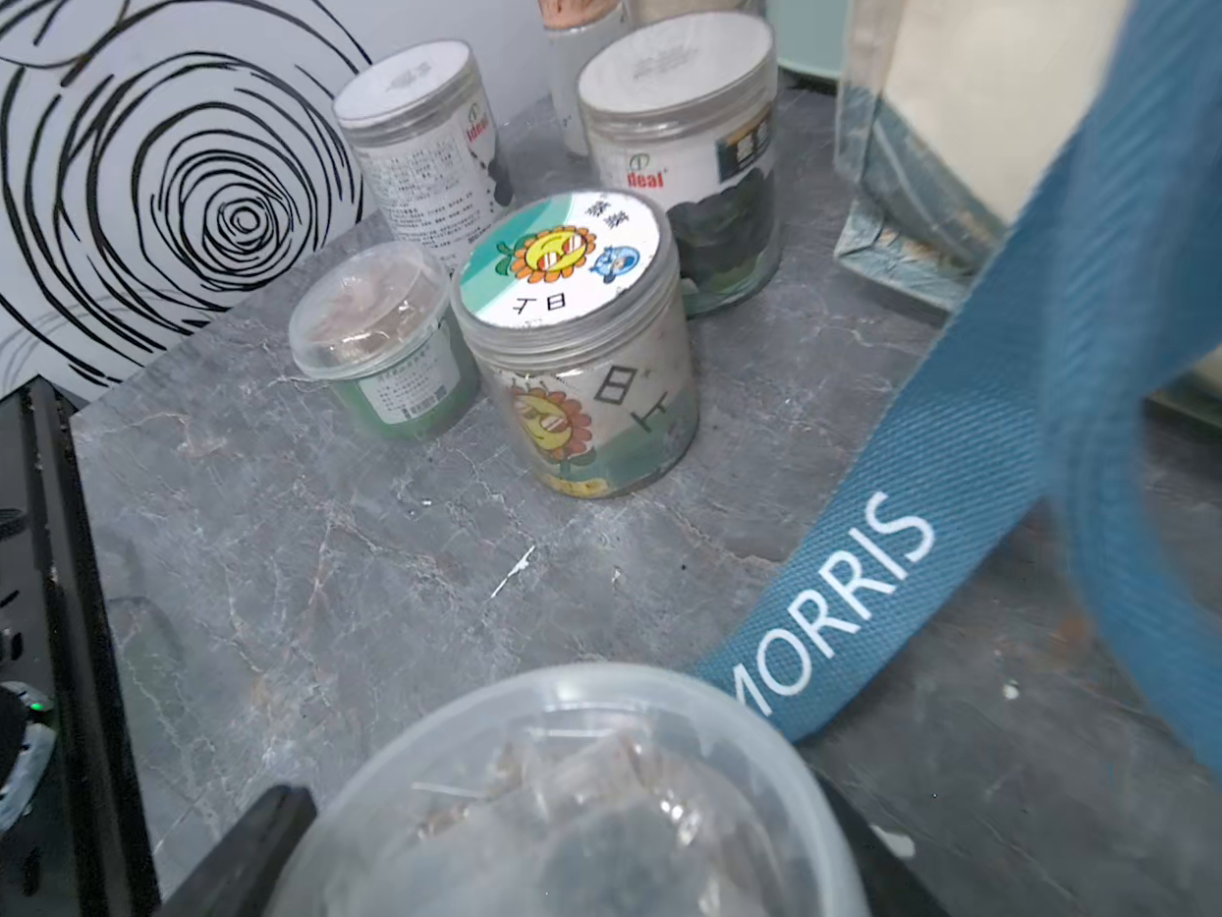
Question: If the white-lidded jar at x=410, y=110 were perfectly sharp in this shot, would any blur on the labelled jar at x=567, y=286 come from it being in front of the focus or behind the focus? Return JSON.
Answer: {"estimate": "in front of the focus"}

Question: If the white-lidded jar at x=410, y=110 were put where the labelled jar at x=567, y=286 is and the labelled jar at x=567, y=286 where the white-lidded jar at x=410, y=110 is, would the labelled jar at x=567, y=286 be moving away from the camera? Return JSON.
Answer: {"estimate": "yes"}

